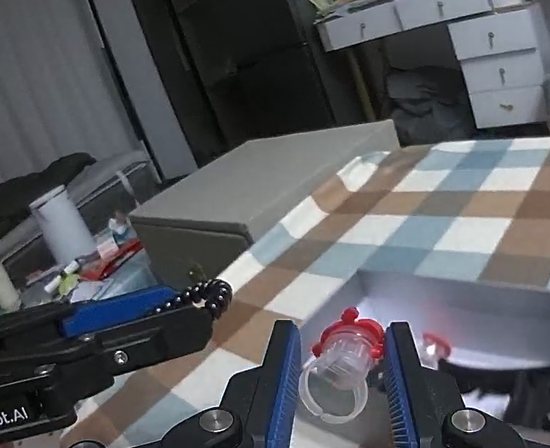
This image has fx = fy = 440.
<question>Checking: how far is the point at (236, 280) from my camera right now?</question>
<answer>Approximately 50.7 cm</answer>
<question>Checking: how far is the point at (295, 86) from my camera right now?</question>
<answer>Approximately 213.8 cm</answer>
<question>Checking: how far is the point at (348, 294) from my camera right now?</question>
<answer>Approximately 30.5 cm</answer>
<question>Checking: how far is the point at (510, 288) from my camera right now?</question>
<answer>Approximately 22.6 cm</answer>
